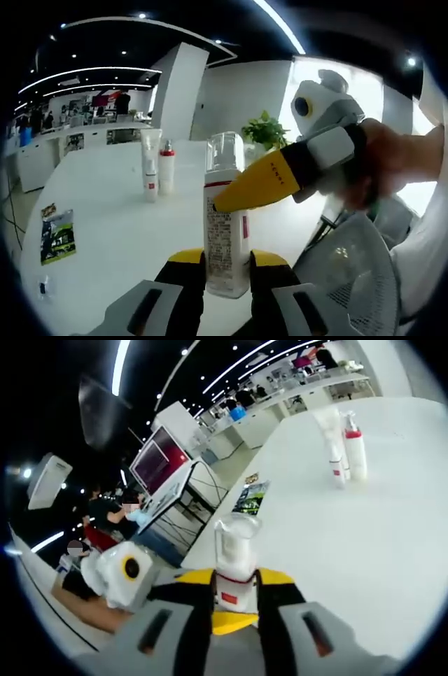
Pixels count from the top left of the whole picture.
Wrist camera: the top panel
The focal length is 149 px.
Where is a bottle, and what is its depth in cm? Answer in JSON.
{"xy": [225, 231], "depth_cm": 8.8}
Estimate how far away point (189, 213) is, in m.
0.363
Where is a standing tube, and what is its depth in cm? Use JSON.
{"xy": [150, 164], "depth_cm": 32.3}
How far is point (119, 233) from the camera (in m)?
0.234
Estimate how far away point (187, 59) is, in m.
1.977
